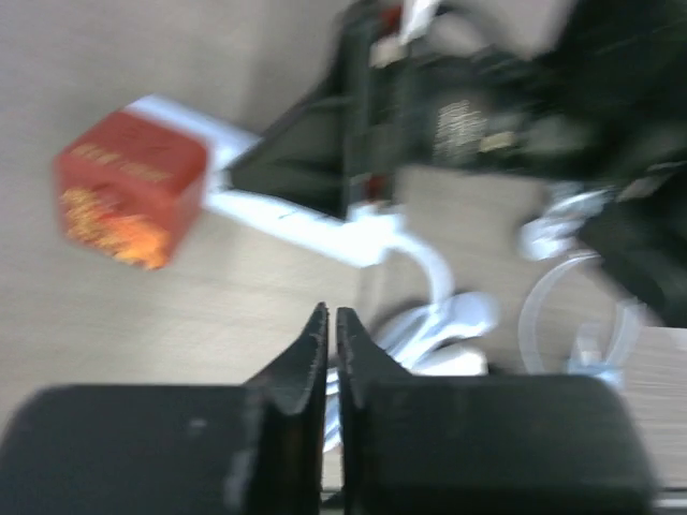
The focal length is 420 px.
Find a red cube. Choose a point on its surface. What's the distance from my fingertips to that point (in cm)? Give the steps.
Where the fingertips would meet: pixel (335, 311), depth ~ 14.9 cm
Red cube: pixel (132, 174), depth ~ 19.1 cm
Ahead = object depth - fingertip depth = 19.1 - 14.9 = 4.2 cm
Right of the fingertips ~ -9.3 cm
Down from the fingertips ~ -5.7 cm
Straight-line distance = sqrt(ahead**2 + right**2 + down**2) = sqrt(4.2**2 + (-9.3)**2 + (-5.7)**2) = 11.7 cm
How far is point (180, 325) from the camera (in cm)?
29.9
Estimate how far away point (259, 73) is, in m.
0.292
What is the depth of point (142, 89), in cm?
26.9
